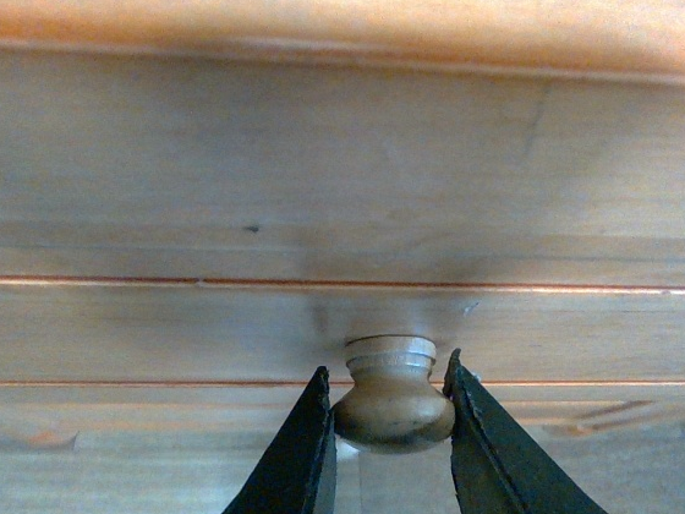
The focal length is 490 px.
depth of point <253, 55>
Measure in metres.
0.043 meters
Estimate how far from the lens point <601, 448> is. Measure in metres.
0.414 meters
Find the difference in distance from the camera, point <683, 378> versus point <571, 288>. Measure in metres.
0.057 meters
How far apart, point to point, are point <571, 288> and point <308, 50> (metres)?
0.055 meters
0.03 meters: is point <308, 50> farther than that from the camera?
yes
